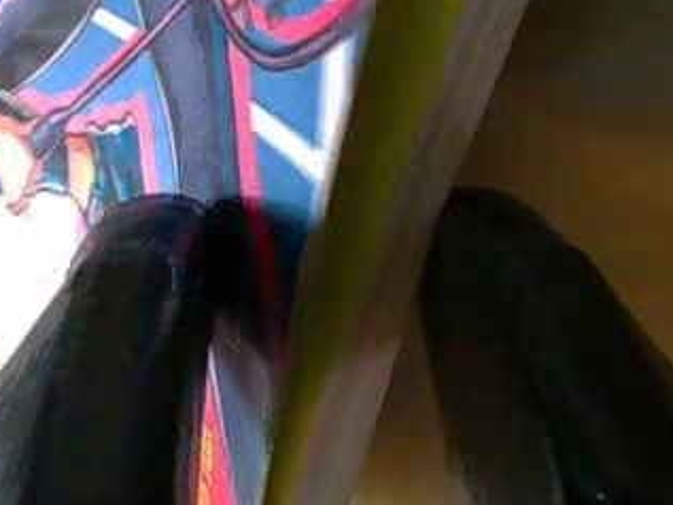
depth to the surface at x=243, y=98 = 9.3 centimetres
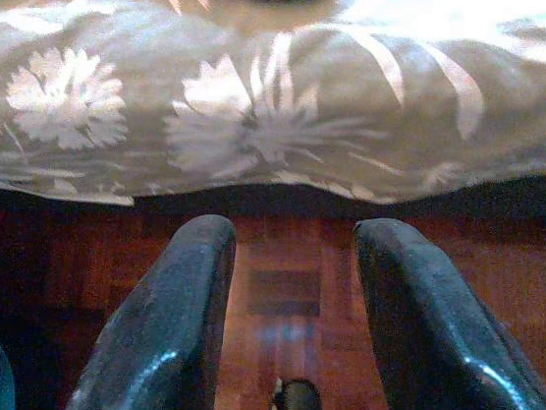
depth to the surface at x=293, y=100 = 31.4 centimetres
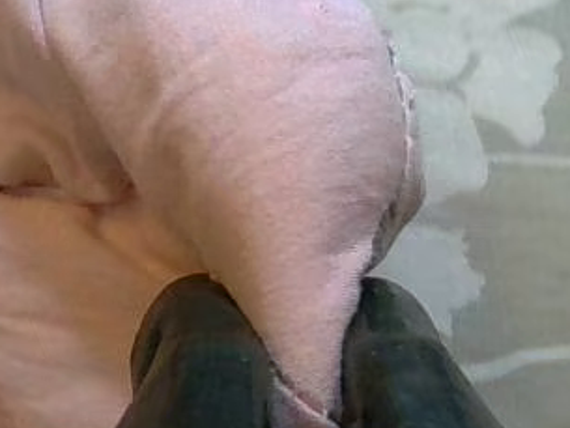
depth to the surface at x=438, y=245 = 19.1 centimetres
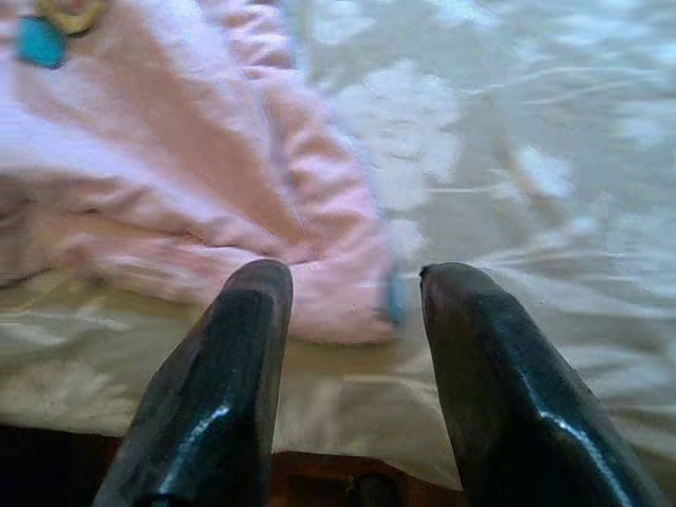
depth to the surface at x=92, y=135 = 27.6 centimetres
